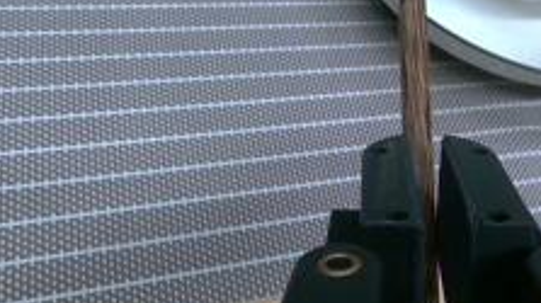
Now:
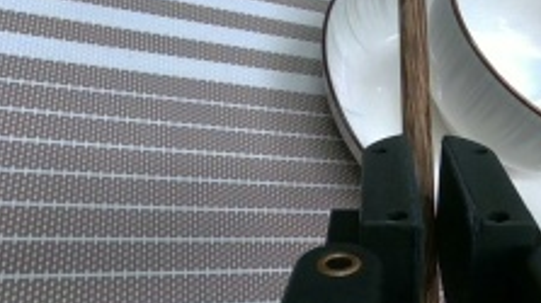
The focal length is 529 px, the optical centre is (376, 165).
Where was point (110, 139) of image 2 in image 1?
[152, 24]
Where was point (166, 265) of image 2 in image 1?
[223, 126]
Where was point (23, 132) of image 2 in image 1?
[72, 26]
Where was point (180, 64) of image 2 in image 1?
out of view
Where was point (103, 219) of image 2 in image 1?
[158, 92]
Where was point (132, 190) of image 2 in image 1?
[180, 65]
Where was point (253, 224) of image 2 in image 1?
[300, 84]
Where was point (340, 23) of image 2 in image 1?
out of view
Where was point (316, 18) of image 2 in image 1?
out of view
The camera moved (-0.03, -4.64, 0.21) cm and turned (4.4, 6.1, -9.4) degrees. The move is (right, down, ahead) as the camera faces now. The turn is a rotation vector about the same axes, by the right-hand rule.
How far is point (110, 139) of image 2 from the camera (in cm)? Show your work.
In image 1: (152, 24)
Lens distortion: small
Corrected for the turn = (152, 24) rotated by (-4.4, -6.1, 9.4) degrees = (112, 21)
Shift in y = 21 − 139 = -118 px
Pixels from centre = 21 − 165 = -144 px
Depth = (focal length × move down − pixels from centre × move ahead) ÷ shift = (529 × (-4.64) − (-144) × 0.21) ÷ (-118) = (-2454.56 − (-30.24)) ÷ (-118) = -2424.32 ÷ (-118) = 20.5 cm
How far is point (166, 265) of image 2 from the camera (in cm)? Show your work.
In image 1: (223, 126)
Lens distortion: small
Corrected for the turn = (223, 126) rotated by (-4.4, -6.1, 9.4) degrees = (166, 136)
Shift in y = 136 − 265 = -129 px
Pixels from centre = 136 − 165 = -29 px
Depth = (focal length × move down − pixels from centre × move ahead) ÷ shift = (529 × (-4.64) − (-29) × 0.21) ÷ (-129) = (-2454.56 − (-6.09)) ÷ (-129) = -2448.47 ÷ (-129) = 19.0 cm
